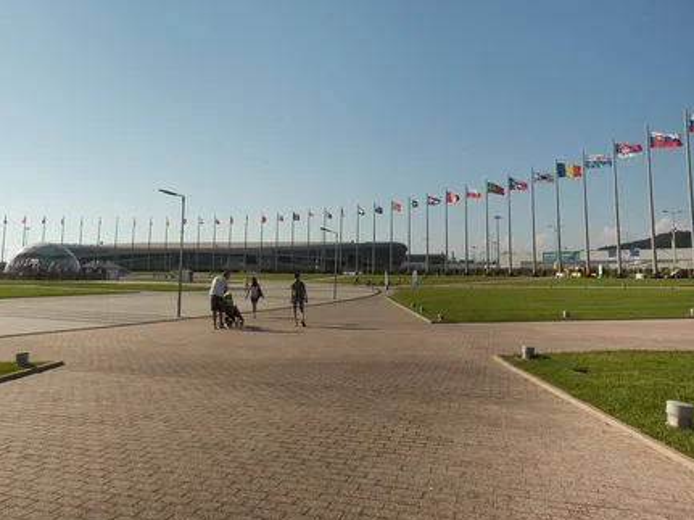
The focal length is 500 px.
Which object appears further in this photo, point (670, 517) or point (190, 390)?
point (190, 390)

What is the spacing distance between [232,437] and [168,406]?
1.88 meters

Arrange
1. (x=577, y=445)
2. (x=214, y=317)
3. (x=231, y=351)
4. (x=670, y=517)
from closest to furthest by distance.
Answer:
(x=670, y=517) → (x=577, y=445) → (x=231, y=351) → (x=214, y=317)

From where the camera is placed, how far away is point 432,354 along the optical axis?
12.7 meters

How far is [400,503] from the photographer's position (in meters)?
4.35

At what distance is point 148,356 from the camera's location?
11.9m

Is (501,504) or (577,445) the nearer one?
(501,504)

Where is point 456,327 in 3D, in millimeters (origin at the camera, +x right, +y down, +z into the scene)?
(4054, 2512, 18849)

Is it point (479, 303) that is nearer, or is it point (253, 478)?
point (253, 478)

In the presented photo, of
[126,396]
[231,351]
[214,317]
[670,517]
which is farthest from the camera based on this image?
[214,317]

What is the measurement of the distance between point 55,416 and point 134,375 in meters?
2.77

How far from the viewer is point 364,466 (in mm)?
5202

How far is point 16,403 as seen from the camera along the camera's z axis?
7.55 m

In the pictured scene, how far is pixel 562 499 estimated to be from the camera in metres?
4.46

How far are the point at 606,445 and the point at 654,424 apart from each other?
42.6 inches

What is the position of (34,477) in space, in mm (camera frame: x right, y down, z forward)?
(-2960, 2060, 4792)

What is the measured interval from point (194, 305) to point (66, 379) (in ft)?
66.6

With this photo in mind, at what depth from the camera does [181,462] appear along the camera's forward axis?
517 cm

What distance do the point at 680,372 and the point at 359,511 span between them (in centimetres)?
835

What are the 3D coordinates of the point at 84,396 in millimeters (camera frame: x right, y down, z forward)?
(-4157, 2169, 7989)

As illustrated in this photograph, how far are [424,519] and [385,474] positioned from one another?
996 millimetres

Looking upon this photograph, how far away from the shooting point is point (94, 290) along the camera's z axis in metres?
43.0

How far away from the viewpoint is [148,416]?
6.92 meters
